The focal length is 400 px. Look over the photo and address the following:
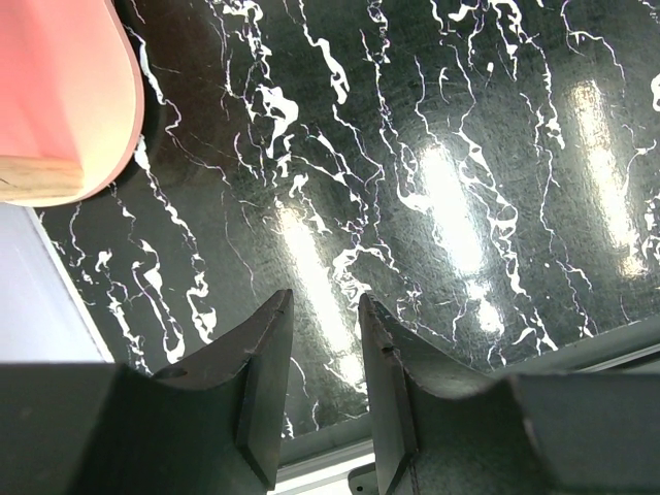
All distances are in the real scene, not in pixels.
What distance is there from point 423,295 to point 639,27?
0.274m

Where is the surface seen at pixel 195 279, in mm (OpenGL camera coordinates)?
(-123, -26, -363)

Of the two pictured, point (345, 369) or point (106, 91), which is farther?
point (345, 369)

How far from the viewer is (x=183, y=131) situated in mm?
337

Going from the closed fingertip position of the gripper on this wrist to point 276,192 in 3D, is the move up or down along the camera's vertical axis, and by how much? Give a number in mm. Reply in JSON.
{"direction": "up", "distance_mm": 70}

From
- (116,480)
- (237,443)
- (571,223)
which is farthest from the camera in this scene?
(571,223)

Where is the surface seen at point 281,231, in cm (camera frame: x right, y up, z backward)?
(-4.4, 1.7, -35.2)

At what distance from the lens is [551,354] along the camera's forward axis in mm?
371

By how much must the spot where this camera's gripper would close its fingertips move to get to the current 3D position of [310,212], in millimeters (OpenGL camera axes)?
(-16, 52, -200)

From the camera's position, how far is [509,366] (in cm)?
37.4

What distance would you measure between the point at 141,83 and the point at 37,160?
0.317 feet

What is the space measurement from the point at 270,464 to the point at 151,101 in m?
0.327

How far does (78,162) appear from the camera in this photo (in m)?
0.314

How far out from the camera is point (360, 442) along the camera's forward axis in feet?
1.307

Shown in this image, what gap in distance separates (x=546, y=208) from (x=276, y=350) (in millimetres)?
325

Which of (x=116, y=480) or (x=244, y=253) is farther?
(x=244, y=253)

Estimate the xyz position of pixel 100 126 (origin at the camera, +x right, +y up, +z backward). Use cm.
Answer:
(-18.0, 9.7, -31.0)

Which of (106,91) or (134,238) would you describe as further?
(134,238)

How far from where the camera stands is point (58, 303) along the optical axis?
1.207 ft

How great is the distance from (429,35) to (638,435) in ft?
1.140

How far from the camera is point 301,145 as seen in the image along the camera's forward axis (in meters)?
0.337

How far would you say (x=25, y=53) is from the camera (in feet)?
0.980

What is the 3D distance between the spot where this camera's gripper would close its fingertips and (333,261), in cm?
20.8

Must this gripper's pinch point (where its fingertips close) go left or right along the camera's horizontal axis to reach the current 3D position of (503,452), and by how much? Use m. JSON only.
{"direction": "right", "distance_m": 0.017}

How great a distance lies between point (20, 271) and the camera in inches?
14.17

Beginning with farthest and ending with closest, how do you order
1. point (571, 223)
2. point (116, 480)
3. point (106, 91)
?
point (571, 223), point (106, 91), point (116, 480)

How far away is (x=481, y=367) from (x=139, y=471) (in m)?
0.384
